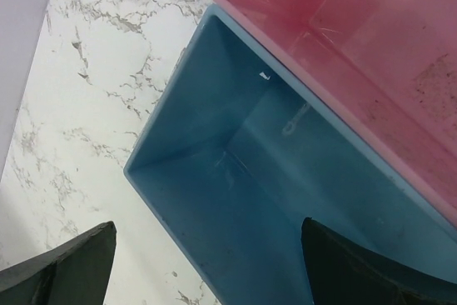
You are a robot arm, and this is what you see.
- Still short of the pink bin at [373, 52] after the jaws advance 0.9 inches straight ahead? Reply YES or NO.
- YES
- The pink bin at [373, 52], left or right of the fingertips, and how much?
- right by 2.7 inches
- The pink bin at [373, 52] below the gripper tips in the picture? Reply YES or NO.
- NO
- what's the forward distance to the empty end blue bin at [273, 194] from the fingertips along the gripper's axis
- approx. 1.0 inches
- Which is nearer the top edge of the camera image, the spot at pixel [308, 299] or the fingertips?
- the fingertips
